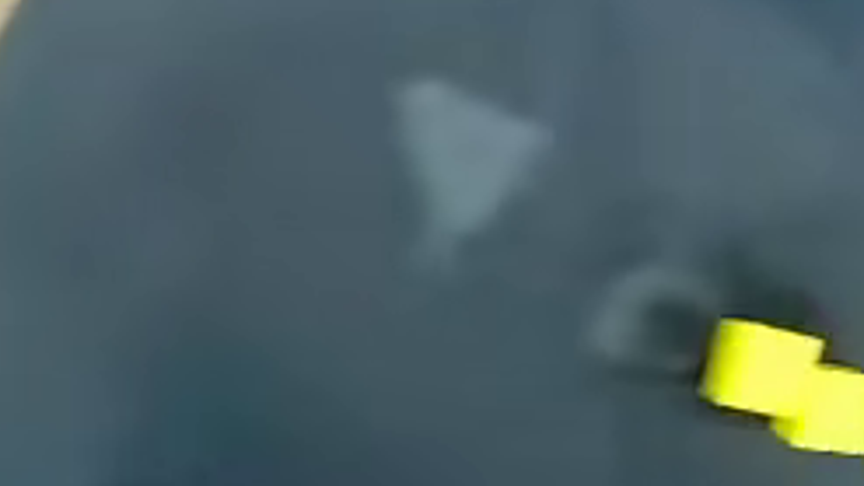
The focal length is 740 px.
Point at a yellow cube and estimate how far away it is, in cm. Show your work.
Position in the image: (757, 365)
Edge pixels: (750, 409), (770, 328)
Apparent size = √((770 - 750)² + (409 - 328)²) = 83 px
Real size ≈ 3.0 cm
Distance = focal length · real size / apparent size = 740 · 3.0 / 83 = 26.7 cm
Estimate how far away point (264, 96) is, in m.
0.29
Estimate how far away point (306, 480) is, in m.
0.28
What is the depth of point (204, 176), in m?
0.29
